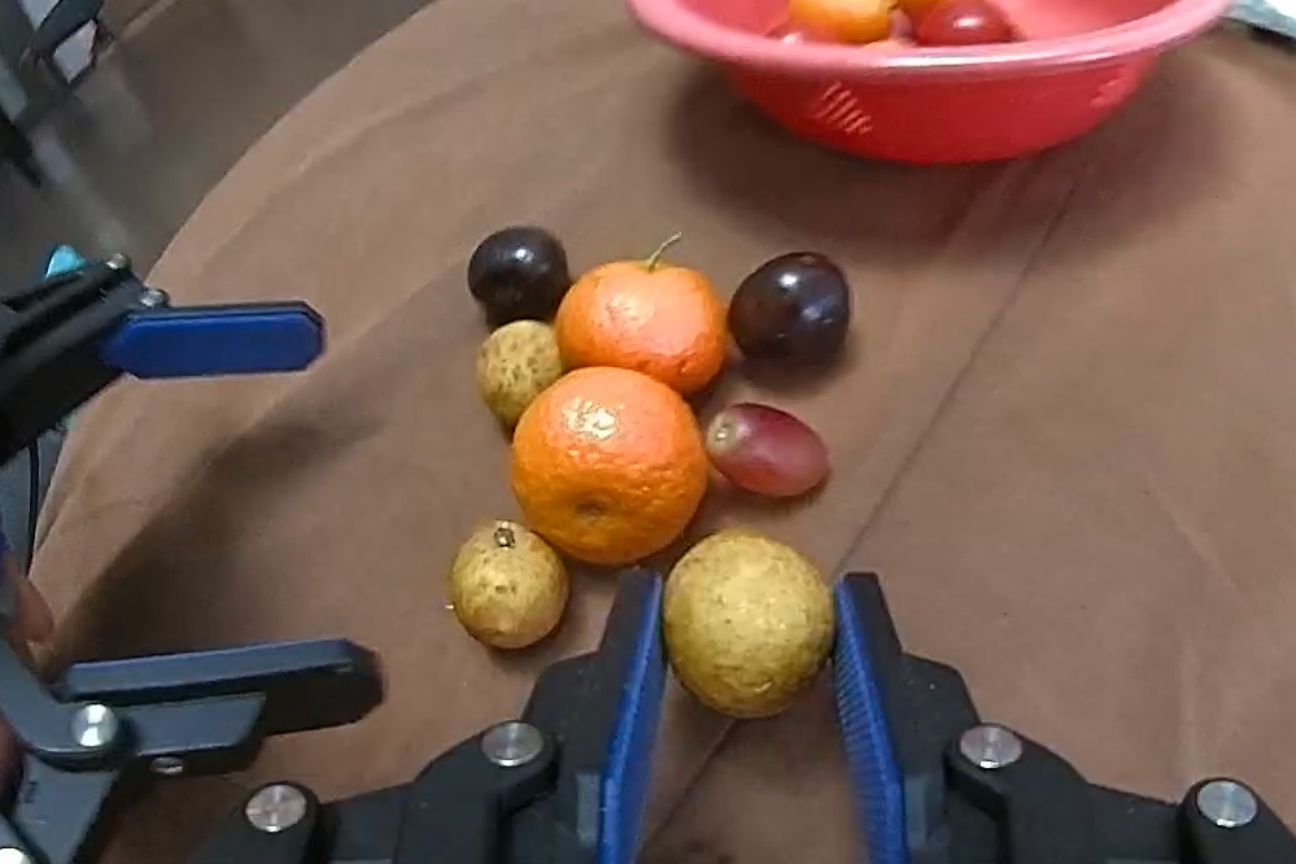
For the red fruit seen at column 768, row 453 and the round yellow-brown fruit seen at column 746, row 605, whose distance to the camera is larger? the red fruit
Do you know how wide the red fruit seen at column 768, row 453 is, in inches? 0.7 inches
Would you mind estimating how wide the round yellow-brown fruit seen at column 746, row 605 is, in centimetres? 2.6 centimetres
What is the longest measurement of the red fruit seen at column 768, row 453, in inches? 1.0 inches
